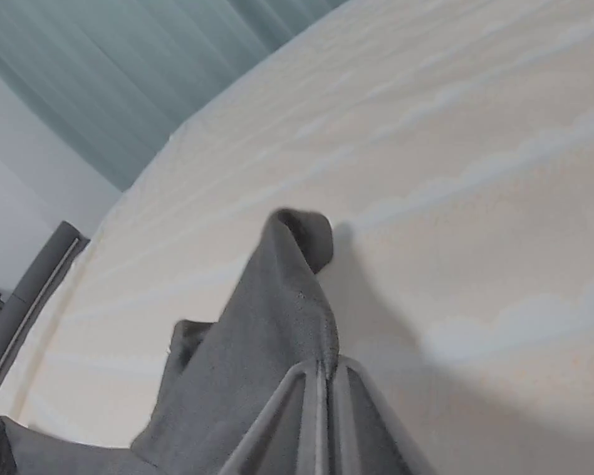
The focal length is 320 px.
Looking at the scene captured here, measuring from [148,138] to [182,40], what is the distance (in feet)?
2.39

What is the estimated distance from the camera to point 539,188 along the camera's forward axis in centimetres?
11.0

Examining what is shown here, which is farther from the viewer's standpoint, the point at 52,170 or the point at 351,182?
the point at 52,170

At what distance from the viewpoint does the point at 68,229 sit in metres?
1.99

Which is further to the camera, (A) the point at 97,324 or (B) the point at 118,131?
(B) the point at 118,131

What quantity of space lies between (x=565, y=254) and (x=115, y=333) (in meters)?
0.39

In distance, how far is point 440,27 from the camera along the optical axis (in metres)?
0.26

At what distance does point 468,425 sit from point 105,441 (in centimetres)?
25.9

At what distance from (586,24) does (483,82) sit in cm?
8.0

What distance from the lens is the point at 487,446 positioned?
0.257 feet

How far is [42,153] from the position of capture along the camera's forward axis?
6.312 ft

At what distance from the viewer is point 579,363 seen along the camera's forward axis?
0.236ft

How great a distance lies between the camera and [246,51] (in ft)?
4.15

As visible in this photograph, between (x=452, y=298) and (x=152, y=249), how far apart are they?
1.277 feet

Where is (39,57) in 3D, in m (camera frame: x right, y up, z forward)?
(-1.569, 1.009, 1.457)

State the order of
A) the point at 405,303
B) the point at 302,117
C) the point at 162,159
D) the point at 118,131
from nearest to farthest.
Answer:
1. the point at 405,303
2. the point at 302,117
3. the point at 162,159
4. the point at 118,131

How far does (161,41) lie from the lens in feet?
4.28

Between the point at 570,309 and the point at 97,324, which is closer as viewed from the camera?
the point at 570,309

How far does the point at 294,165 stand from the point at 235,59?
1292 mm

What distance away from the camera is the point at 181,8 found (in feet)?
3.80

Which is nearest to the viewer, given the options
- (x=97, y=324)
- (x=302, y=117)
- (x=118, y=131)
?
(x=302, y=117)

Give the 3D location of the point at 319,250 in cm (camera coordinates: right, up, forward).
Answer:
(1.1, -0.7, 16.3)

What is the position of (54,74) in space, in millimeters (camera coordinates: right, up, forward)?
(-1488, 924, 1548)
